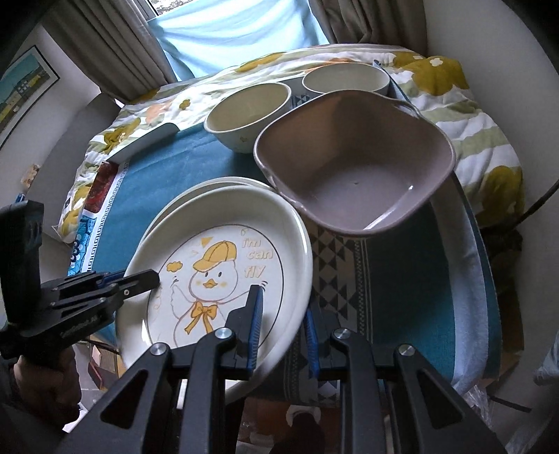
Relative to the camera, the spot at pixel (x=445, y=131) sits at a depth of 38.3 cm.
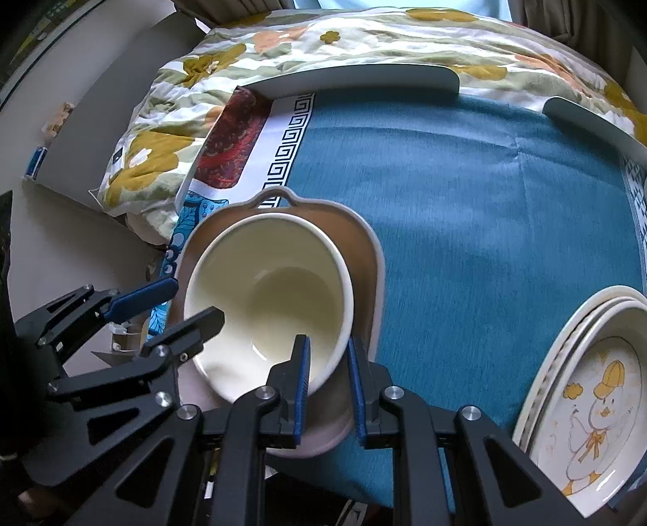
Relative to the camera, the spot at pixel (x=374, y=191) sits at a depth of 19.8 cm.
